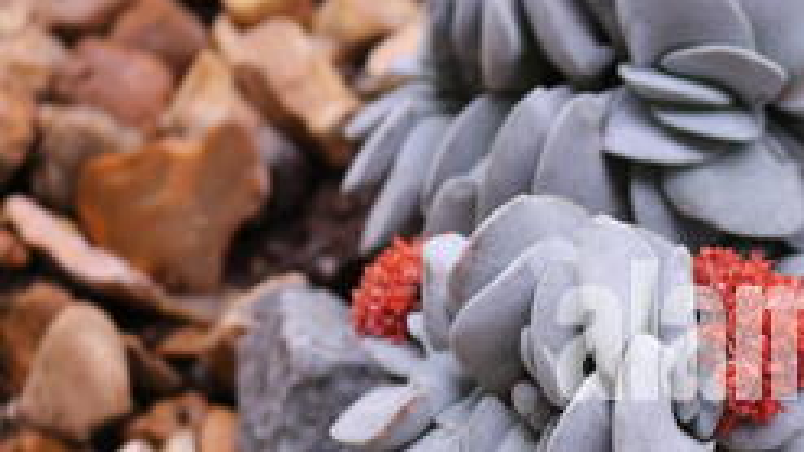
the red flower cluster located at [756, 333] depth (from camera) ... 42 cm
distance between the flat stone located at [297, 417] and the red flower cluster located at [756, 333] ... 10 cm
the flat stone located at [297, 417] camera distance ... 48 cm
farther from viewpoint the point at [66, 11] vs the point at [561, 258] ... The point at [66, 11]
distance camera to the point at [281, 326] ... 49 cm
distance the point at [66, 11] to the point at [561, 258] ... 20 cm
